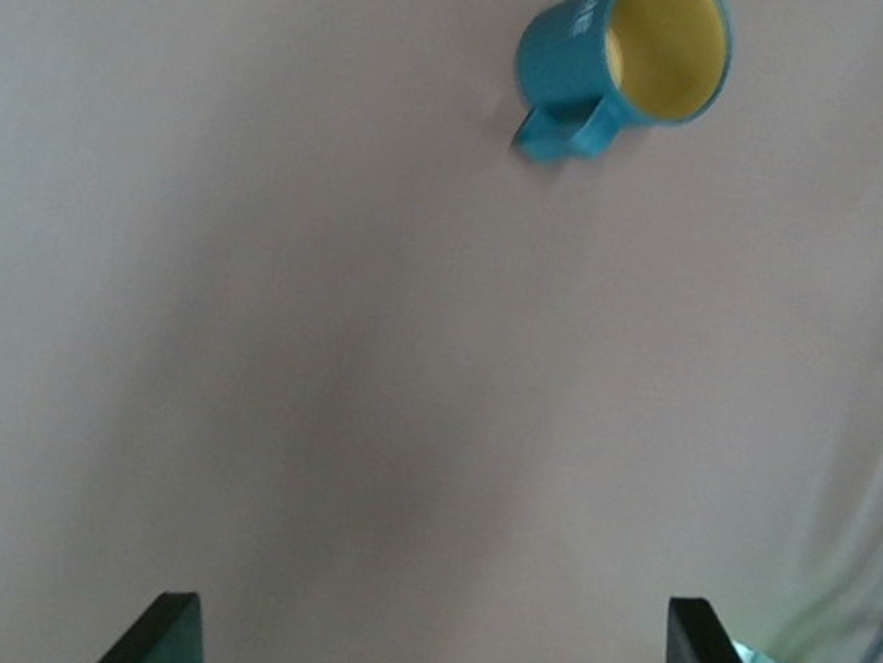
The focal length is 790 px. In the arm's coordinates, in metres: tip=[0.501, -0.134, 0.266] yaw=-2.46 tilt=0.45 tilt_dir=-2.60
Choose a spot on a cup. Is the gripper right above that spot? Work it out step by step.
Cup: at (633, 52)
Where the gripper would land: (236, 364)
Gap right in the image ≈ 0.224 m
Gap up in the image ≈ 0.165 m
Image right, in the arm's axes = (cos(yaw), sin(yaw)) = (cos(-2.46), sin(-2.46)) = (-0.777, -0.630)
Image up, in the arm's axes = (-sin(yaw), cos(yaw)) = (0.630, -0.777)
Move = gap right · image right + gap up · image up = 0.224 · (-0.777, -0.630) + 0.165 · (0.630, -0.777) = (-0.070, -0.269) m
Target = tip + move = (0.501, -0.134) + (-0.070, -0.269) = (0.431, -0.403) m
Length of the move = √((-0.070)² + (-0.269)²) = 0.278 m
Lined up (within 0.02 m)? 0.278 ≥ 0.02, so no
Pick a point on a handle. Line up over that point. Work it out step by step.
Handle: at (551, 137)
Where the gripper would land: (236, 364)
Gap right in the image ≈ 0.165 m
Gap up in the image ≈ 0.115 m
Image right, in the arm's axes = (cos(yaw), sin(yaw)) = (cos(-2.46), sin(-2.46)) = (-0.777, -0.630)
Image up, in the arm's axes = (-sin(yaw), cos(yaw)) = (0.630, -0.777)
Move = gap right · image right + gap up · image up = 0.165 · (-0.777, -0.630) + 0.115 · (0.630, -0.777) = (-0.056, -0.193) m
Target = tip + move = (0.501, -0.134) + (-0.056, -0.193) = (0.445, -0.327) m
Length of the move = √((-0.056)² + (-0.193)²) = 0.201 m
Lined up to begin with (within 0.02 m)? 0.201 ≥ 0.02, so no
